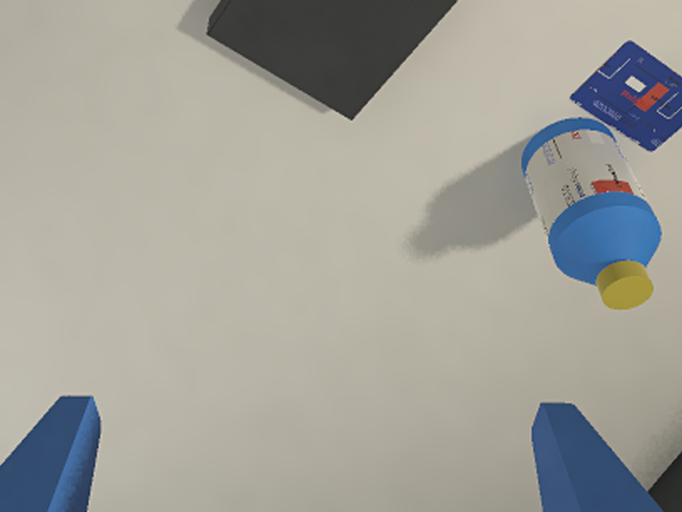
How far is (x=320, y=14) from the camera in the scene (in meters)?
0.454

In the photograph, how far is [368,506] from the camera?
927 millimetres

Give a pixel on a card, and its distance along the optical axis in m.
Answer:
[641, 97], 0.537 m

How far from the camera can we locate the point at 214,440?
816 mm

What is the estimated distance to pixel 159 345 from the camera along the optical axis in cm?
70.1

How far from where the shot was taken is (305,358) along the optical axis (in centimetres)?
72.4

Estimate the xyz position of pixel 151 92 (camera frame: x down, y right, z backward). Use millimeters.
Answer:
(-111, -129, -513)

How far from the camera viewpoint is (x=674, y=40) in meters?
0.508

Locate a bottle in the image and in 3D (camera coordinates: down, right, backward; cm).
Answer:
[592, 209], at (-2.9, 15.4, -48.2)

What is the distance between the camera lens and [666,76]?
52.5cm

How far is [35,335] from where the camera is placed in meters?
0.684

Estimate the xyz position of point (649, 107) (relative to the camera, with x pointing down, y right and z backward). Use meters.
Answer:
(-0.103, 0.214, -0.543)

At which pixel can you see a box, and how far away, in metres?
(340, 7), 0.452 metres
